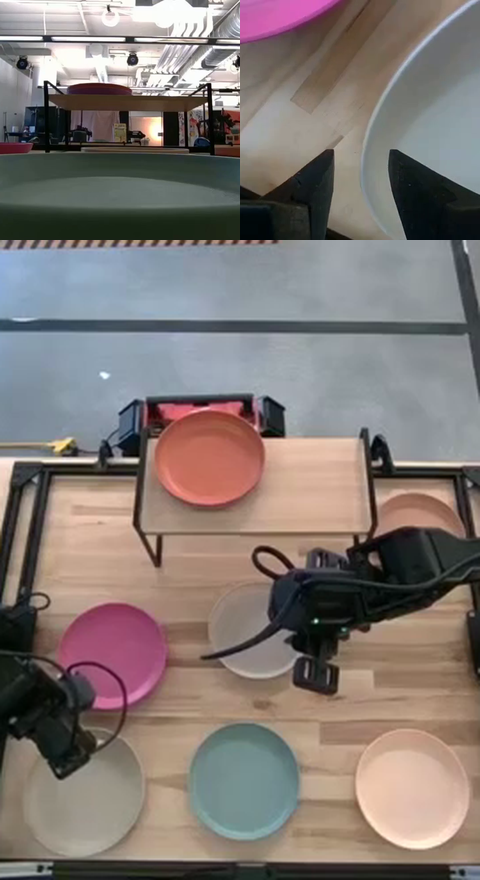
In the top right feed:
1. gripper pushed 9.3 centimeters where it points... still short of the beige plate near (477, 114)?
No
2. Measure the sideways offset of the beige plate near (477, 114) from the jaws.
It comes to 8 centimeters right.
